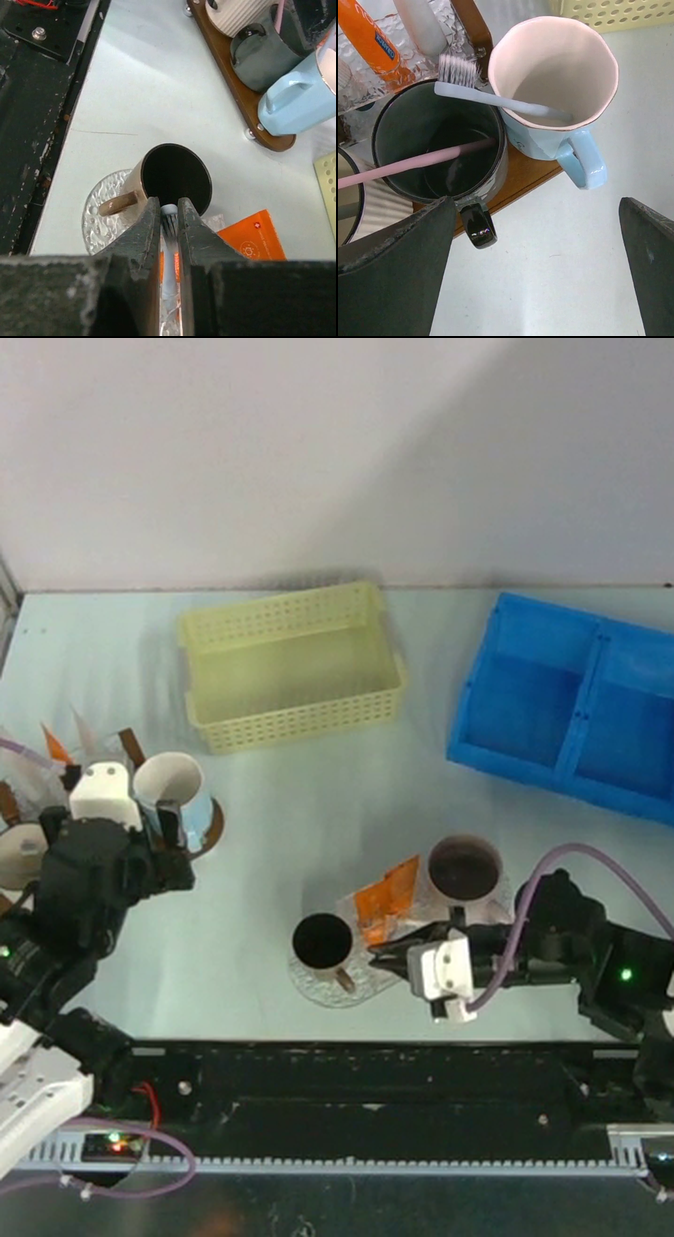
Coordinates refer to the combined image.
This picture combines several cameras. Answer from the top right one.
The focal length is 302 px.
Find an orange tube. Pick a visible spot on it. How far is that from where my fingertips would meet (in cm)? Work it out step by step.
Where the fingertips would meet: pixel (536, 207), depth ≈ 14.9 cm
Orange tube: pixel (362, 34), depth ≈ 22.6 cm
Ahead = object depth - fingertip depth = 22.6 - 14.9 = 7.7 cm
Right of the fingertips ≈ -13.2 cm
Down from the fingertips ≈ -12.0 cm
Straight-line distance = √(ahead² + right² + down²) = √(7.7² + (-13.2)² + (-12.0)²) = 19.4 cm
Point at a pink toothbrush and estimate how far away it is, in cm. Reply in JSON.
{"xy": [381, 172], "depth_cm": 19.3}
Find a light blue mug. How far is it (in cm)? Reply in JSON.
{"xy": [553, 70], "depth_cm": 24.1}
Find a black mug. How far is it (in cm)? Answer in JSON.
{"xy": [415, 134], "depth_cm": 25.0}
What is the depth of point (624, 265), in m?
0.30
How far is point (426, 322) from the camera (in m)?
0.11
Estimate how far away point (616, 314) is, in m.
0.29
